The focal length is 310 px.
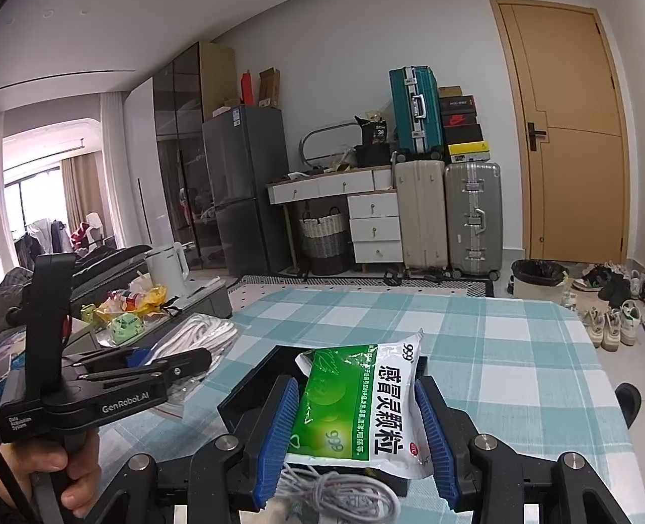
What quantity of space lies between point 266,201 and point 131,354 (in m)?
2.287

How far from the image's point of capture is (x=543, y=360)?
32.5 cm

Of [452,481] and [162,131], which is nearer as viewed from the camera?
[452,481]

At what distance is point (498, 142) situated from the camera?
186.3 cm

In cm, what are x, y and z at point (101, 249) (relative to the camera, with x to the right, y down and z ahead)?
(-180.6, -18.1, 204.9)

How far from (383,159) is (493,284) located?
41.80 inches

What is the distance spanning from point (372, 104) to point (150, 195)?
2.471m

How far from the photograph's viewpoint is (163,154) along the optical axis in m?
2.809

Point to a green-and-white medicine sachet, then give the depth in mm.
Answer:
[366, 407], 103 mm

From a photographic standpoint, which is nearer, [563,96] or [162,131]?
[563,96]

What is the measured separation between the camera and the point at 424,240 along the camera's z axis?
190.0 centimetres

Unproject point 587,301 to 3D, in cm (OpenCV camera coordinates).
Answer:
(141.0, 15.3, 119.7)

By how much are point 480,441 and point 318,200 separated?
2.536 m

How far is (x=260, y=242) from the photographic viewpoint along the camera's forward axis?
2481 millimetres

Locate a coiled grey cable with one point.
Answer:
(341, 497)

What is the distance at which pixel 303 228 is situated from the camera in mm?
2298

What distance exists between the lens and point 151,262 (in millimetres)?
1131

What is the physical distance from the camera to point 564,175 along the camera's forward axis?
1.676m

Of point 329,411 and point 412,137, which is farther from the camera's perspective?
point 412,137
